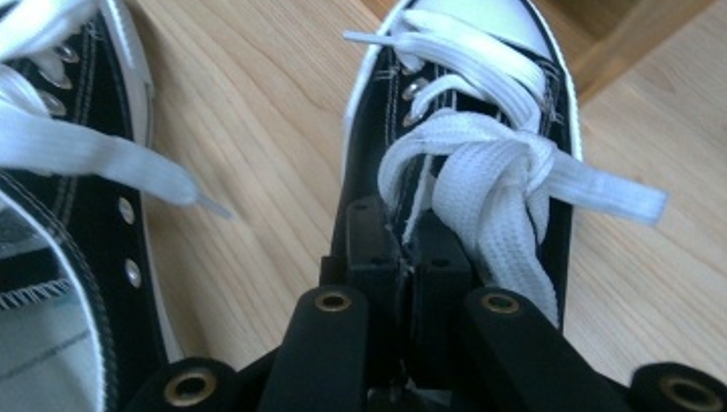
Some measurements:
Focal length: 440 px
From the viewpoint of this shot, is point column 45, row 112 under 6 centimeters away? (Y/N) N
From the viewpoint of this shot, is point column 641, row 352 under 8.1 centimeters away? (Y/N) N
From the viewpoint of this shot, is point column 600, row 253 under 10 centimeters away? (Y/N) N
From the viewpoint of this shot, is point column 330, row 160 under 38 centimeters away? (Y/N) Y
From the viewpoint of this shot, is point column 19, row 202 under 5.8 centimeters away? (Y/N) N
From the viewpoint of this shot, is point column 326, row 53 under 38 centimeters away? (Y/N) Y
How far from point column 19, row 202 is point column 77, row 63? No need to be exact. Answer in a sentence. A straight line from point column 77, row 63 to point column 19, row 202 would be 8 centimeters long.
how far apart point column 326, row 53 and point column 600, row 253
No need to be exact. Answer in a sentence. The actual distance between point column 326, row 53 and point column 600, row 253 is close to 16 centimeters.
